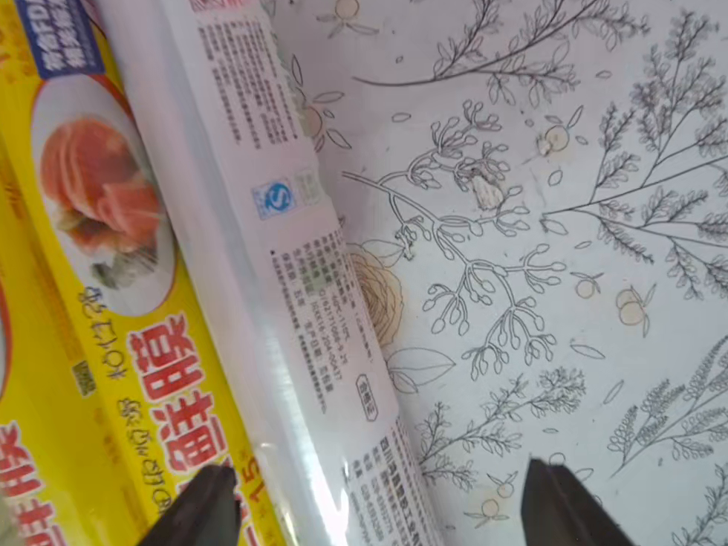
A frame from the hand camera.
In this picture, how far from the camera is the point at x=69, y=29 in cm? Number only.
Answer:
14
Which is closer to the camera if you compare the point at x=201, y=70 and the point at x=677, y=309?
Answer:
point at x=201, y=70
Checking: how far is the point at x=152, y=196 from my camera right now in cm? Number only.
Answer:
16
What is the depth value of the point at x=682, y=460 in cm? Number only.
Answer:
20
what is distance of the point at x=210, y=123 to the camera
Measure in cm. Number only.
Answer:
14
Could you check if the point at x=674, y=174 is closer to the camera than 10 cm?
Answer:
no
